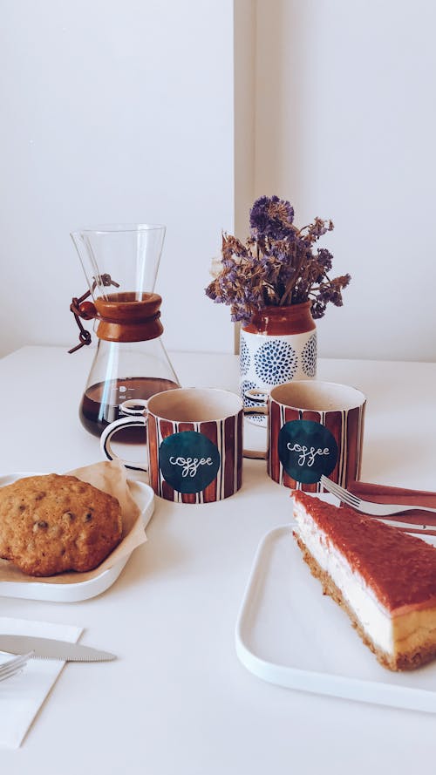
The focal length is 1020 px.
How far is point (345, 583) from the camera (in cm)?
70.8
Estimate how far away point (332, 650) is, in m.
0.679
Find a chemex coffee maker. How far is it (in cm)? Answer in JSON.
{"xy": [120, 322], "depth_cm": 92.8}
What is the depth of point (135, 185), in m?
1.292
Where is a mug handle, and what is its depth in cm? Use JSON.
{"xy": [125, 423], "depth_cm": 87.7}
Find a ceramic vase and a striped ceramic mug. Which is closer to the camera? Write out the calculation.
Ceramic vase: at (276, 350), depth: about 97.4 cm
Striped ceramic mug: at (187, 442), depth: about 81.7 cm
Comparison: 81.7 < 97.4
Closer to the camera: striped ceramic mug
